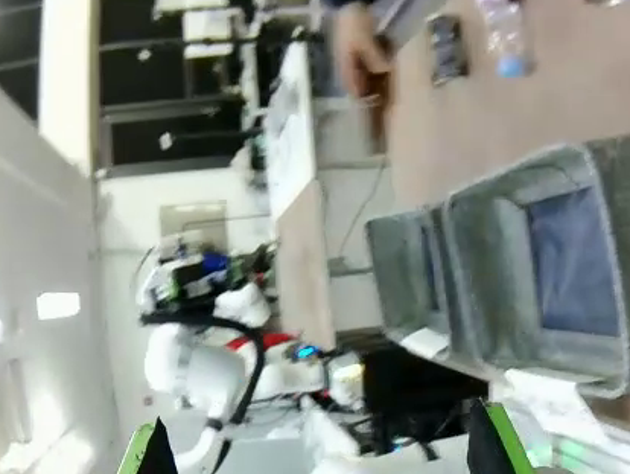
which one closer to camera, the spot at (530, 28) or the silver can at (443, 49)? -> the spot at (530, 28)
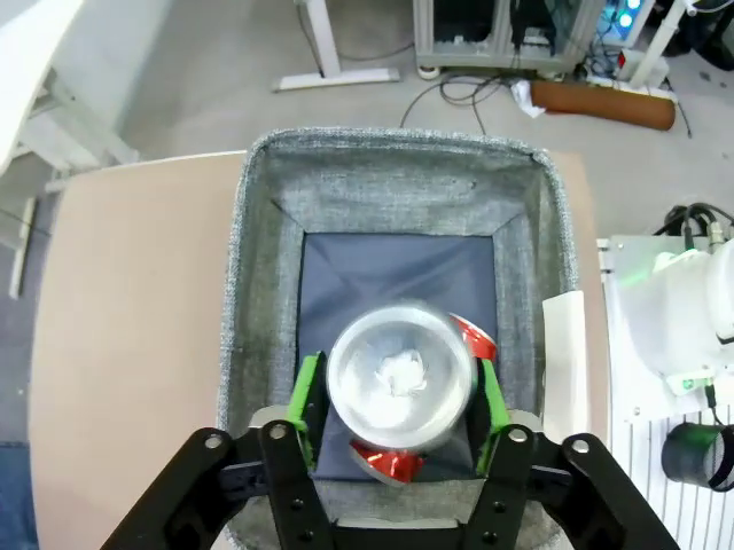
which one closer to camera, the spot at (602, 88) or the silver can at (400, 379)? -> the silver can at (400, 379)
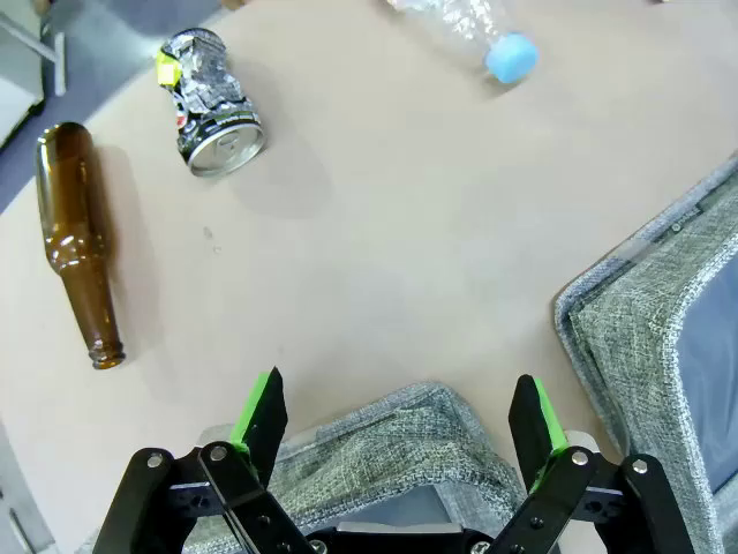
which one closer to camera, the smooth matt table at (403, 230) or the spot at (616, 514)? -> the spot at (616, 514)
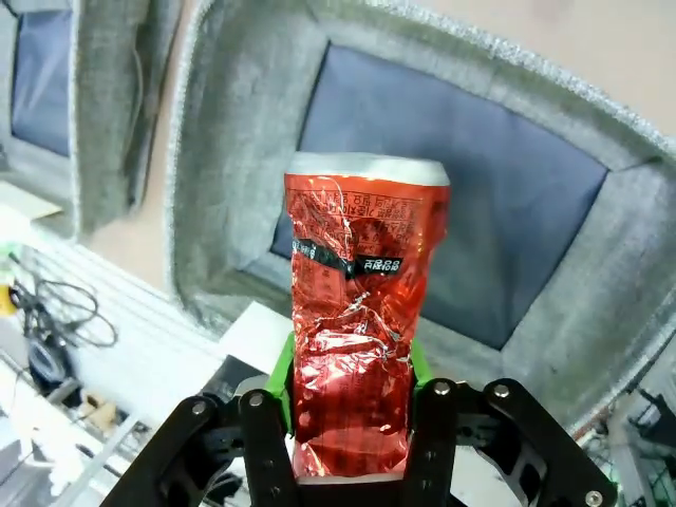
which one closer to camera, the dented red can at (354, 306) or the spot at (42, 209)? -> the dented red can at (354, 306)
